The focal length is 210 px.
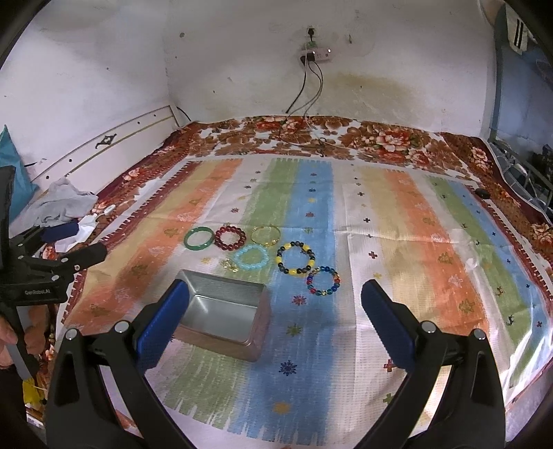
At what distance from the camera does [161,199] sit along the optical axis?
62.2 centimetres

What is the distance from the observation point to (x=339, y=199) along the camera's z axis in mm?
557

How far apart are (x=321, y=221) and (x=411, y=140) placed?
76.6 centimetres

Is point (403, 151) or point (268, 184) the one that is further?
point (403, 151)

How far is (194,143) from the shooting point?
3.347ft

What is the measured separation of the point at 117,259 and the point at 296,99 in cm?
113.7

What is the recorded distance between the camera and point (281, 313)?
30.9 cm

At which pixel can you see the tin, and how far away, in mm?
(221, 313), 311 mm

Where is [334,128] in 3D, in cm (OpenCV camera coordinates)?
(29.9, -48.9, 98.5)

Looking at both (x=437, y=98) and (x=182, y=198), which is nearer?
(x=182, y=198)

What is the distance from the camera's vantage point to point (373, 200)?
21.59 inches

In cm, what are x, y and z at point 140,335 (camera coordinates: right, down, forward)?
(-5.3, 4.4, 6.2)

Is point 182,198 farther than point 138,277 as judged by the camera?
Yes

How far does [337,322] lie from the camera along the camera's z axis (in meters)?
0.277

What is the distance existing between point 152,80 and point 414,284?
5.309 ft

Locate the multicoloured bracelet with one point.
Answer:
[323,280]

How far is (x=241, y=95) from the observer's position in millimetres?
1107

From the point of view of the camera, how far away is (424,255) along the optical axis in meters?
0.379

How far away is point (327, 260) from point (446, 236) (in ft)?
1.115
